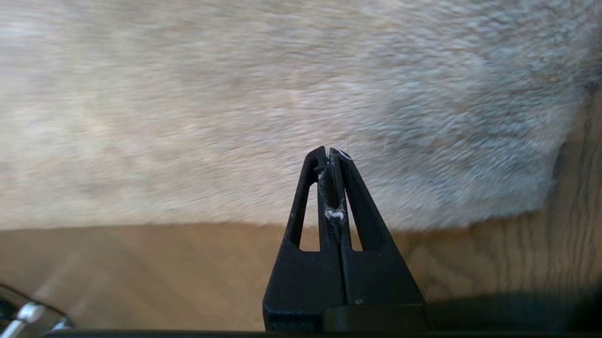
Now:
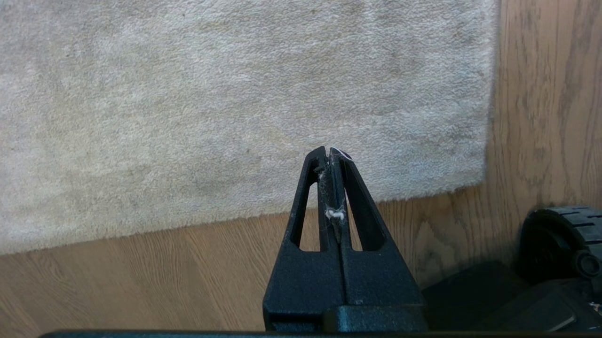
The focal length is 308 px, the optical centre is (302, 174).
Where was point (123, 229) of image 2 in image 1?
[40, 223]
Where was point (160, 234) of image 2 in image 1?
[82, 228]
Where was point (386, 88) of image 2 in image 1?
[299, 29]
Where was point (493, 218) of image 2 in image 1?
[552, 253]
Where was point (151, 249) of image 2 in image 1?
[84, 240]
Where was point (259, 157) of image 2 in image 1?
[129, 158]
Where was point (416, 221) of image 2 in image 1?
[406, 244]
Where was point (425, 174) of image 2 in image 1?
[408, 200]
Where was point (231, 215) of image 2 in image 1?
[138, 221]
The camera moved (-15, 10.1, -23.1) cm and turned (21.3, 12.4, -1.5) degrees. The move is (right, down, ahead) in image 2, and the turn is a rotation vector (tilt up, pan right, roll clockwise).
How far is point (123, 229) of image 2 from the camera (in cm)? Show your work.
In image 1: (40, 223)
Lens distortion: small
Without the rotation = (40, 223) rotated by (-21.3, -12.4, 1.5) degrees = (-173, 379)
Disparity in x = -173 - 123 = -296 px
Pixels from centre = -173 - 302 = -475 px
Depth = (focal length * move right - pixels from centre * move ahead) / disparity = (308 * (-15) - (-475) * (-23.1)) / (-296) = (-4620 - 10972.5) / (-296) = -15592.5 / (-296) = 52.7 cm
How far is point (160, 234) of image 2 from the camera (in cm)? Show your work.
In image 1: (82, 228)
Lens distortion: small
Without the rotation = (82, 228) rotated by (-21.3, -12.4, 1.5) degrees = (-99, 383)
Disparity in x = -99 - 160 = -259 px
Pixels from centre = -99 - 302 = -401 px
Depth = (focal length * move right - pixels from centre * move ahead) / disparity = (308 * (-15) - (-401) * (-23.1)) / (-259) = (-4620 - 9263.1) / (-259) = -13883.1 / (-259) = 53.6 cm
